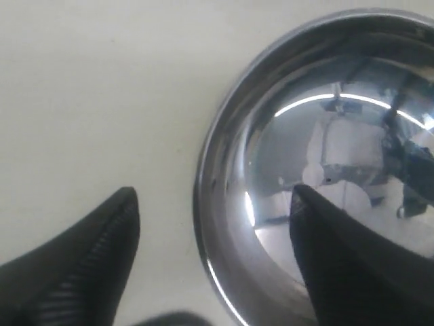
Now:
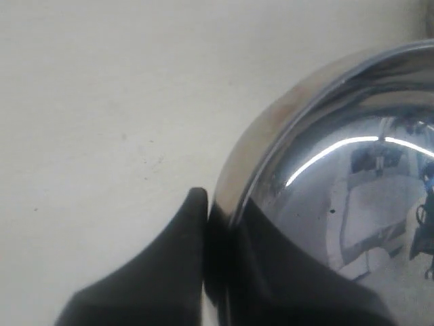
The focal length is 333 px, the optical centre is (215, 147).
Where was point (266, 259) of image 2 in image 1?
on the gripper
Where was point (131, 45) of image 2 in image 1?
out of view
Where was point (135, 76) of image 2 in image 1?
out of view
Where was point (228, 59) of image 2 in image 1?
out of view
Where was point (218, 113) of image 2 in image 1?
out of view
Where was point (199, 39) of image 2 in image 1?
out of view
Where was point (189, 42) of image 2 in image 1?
out of view
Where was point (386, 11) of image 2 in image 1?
out of view
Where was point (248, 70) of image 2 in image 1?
out of view
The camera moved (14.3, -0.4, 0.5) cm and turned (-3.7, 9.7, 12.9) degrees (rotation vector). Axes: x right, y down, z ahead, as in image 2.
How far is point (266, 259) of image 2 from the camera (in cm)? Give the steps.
In image 1: it moves with the camera, so can't triangulate
Depth ≈ 7.8 cm
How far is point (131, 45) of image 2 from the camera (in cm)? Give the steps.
In image 1: out of view, so can't triangulate
Depth ≈ 21.2 cm
